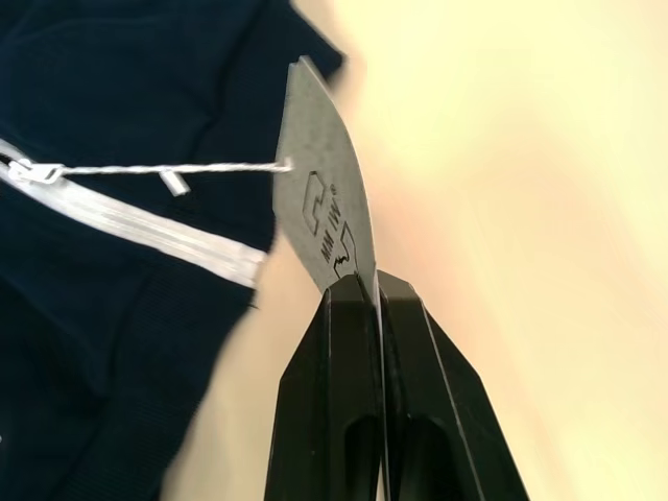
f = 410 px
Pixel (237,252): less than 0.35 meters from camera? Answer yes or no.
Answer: Yes.
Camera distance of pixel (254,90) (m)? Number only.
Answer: 0.173
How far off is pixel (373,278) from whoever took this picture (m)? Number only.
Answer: 0.085
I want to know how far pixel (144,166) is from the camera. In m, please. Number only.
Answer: 0.174
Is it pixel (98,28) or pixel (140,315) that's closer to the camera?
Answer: pixel (140,315)
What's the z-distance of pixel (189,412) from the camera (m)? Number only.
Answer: 0.158
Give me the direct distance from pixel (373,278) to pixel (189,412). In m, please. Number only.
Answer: 0.112
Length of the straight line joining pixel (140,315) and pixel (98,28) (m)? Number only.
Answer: 0.134
